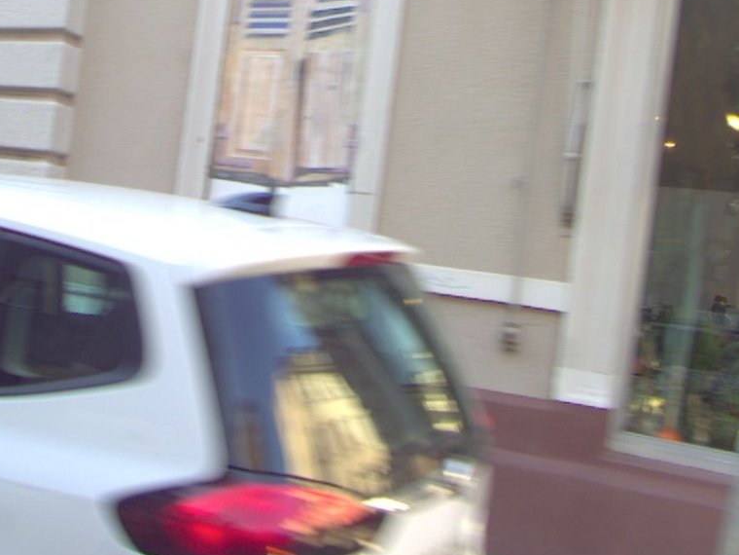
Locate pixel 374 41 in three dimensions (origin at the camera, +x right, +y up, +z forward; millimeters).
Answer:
(18, 1363, 5851)

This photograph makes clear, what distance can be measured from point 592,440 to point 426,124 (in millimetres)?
1886

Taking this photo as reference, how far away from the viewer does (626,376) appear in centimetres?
560

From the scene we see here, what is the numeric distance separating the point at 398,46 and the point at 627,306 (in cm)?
188

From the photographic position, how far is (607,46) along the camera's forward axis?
541 cm

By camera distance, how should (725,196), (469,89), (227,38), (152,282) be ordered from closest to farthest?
(152,282) → (469,89) → (227,38) → (725,196)

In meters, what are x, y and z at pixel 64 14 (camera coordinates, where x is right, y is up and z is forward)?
(-2.10, 1.76, 6.36)

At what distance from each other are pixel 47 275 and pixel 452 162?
12.4ft

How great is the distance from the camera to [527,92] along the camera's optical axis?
553 cm

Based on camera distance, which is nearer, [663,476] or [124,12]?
[663,476]

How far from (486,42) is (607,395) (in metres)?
1.97

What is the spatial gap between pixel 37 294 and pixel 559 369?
148 inches

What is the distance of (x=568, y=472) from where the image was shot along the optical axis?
209 inches

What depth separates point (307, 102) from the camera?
237 inches

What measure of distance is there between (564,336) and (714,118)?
705cm

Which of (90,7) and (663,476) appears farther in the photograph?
(90,7)

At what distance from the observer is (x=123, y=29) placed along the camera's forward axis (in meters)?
6.46

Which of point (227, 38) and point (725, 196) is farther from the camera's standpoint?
point (725, 196)

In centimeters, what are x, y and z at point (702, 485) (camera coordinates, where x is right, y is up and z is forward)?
(158, -97, 515)

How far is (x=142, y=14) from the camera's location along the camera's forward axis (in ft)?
21.0

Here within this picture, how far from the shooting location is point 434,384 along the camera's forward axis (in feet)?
8.54

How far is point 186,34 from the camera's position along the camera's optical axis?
20.6ft

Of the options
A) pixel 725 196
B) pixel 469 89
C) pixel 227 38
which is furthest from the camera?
pixel 725 196
